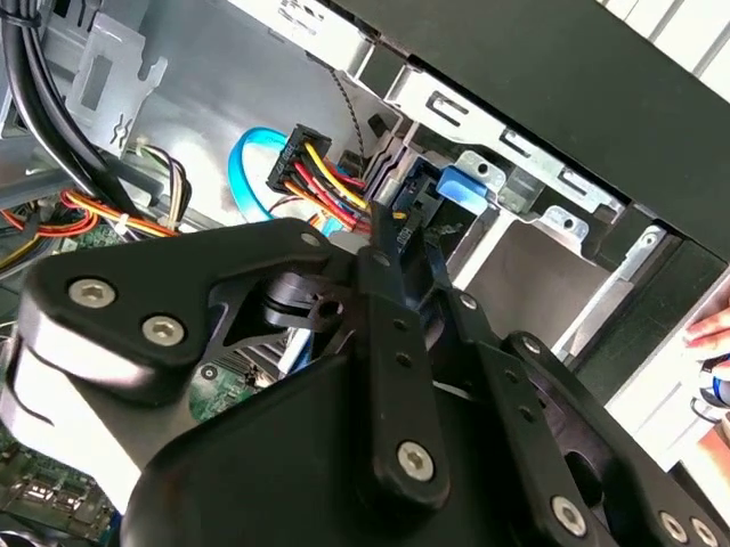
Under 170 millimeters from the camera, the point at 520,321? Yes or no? no
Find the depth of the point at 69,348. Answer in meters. 0.06 meters
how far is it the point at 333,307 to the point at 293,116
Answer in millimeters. 208 millimeters
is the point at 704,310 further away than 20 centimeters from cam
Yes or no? yes
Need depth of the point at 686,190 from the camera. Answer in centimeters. 13 centimeters
